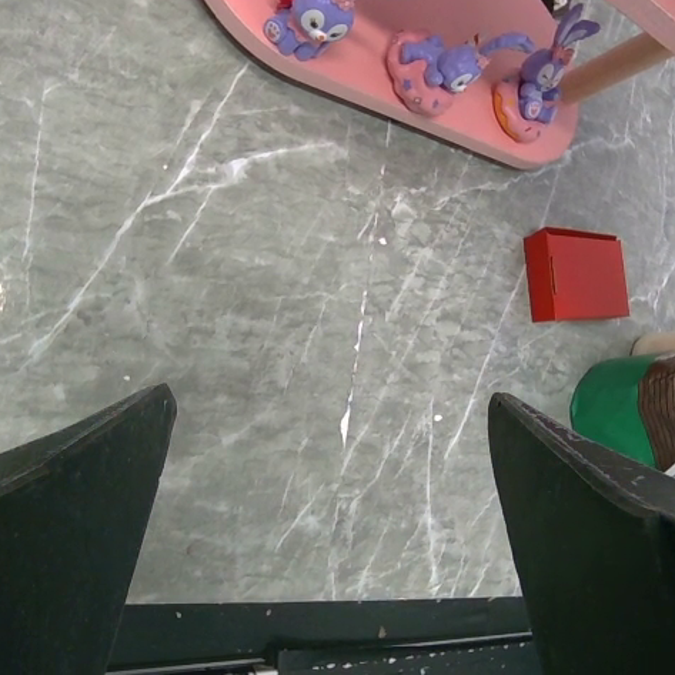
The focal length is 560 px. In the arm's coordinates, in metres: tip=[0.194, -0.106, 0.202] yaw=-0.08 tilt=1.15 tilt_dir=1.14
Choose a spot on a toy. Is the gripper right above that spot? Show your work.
Toy: pixel (313, 19)
Where the gripper would land: (123, 409)
Error right in the picture ~ 0.068 m
Error up in the picture ~ 0.223 m
Picture right, in the arm's axes = (cos(yaw), sin(yaw)) = (cos(-0.08), sin(-0.08)) = (0.997, -0.080)
Picture up, in the arm's axes = (-sin(yaw), cos(yaw)) = (0.080, 0.997)
Move = error right * picture right + error up * picture up = 0.068 * (0.997, -0.080) + 0.223 * (0.080, 0.997) = (0.086, 0.217) m
New position = tip + move = (0.194, -0.106) + (0.086, 0.217) = (0.280, 0.111) m
Length of the move = sqrt(0.086**2 + 0.217**2) = 0.233 m
Lined up (within 0.02 m)? 0.233 >= 0.02, so no
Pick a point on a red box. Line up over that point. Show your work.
Red box: pixel (575, 267)
Where the gripper would land: (123, 409)
Error right in the picture ~ 0.386 m
Error up in the picture ~ 0.139 m
Picture right, in the arm's axes = (cos(yaw), sin(yaw)) = (cos(-0.08), sin(-0.08)) = (0.997, -0.080)
Picture up, in the arm's axes = (-sin(yaw), cos(yaw)) = (0.080, 0.997)
Move = error right * picture right + error up * picture up = 0.386 * (0.997, -0.080) + 0.139 * (0.080, 0.997) = (0.396, 0.108) m
New position = tip + move = (0.194, -0.106) + (0.396, 0.108) = (0.590, 0.002) m
Length of the move = sqrt(0.396**2 + 0.108**2) = 0.410 m
Lined up before moving (within 0.02 m)? 0.410 >= 0.02, so no
